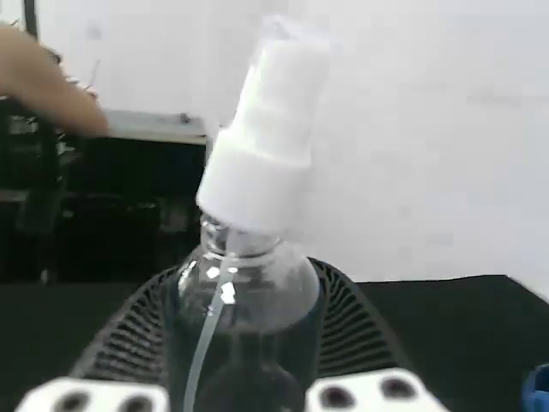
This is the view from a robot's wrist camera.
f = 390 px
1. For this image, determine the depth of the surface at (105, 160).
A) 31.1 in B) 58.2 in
B) 58.2 in
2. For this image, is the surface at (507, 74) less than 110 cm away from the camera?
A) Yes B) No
A) Yes
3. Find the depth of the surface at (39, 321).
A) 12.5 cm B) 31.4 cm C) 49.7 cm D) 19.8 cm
B) 31.4 cm
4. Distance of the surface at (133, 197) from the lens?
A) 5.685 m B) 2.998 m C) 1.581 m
C) 1.581 m
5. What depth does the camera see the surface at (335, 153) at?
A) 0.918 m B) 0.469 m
A) 0.918 m
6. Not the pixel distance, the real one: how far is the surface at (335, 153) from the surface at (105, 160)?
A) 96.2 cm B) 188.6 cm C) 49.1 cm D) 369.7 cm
A) 96.2 cm
